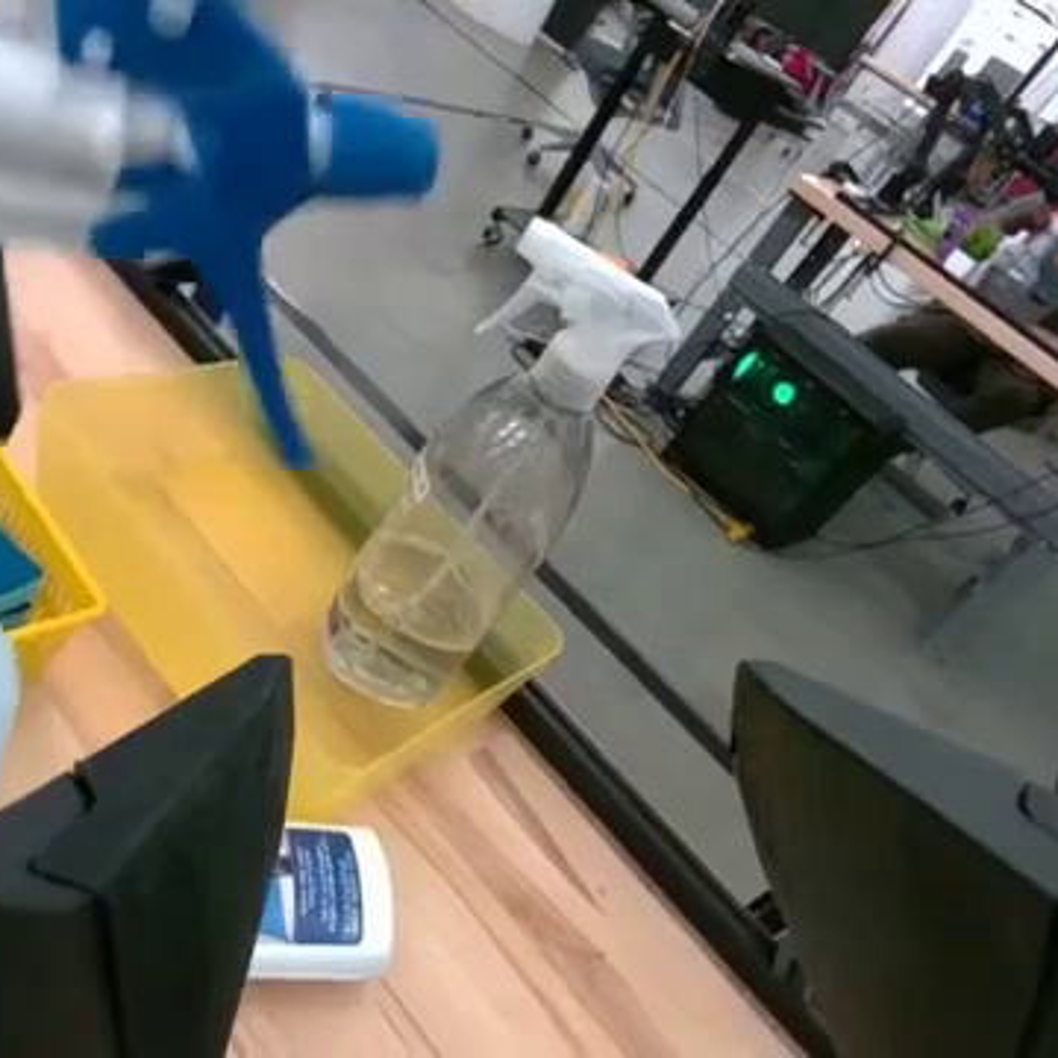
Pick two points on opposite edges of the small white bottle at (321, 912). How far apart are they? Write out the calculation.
Physical span ≈ 6.1 cm
Opposite edges: (321, 824), (321, 980)
Apparent span = 980 - 824 = 156 px
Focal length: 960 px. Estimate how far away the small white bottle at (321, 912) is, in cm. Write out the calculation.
Distance = focal length · physical span / apparent span = 960 · 6.1 / 156 = 37.5 cm
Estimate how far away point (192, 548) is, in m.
0.539
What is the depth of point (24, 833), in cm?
6.5
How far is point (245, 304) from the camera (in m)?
0.170
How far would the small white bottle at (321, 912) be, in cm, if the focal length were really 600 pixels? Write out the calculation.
Distance = focal length · physical span / apparent span = 600 · 6.1 / 156 = 23.5 cm
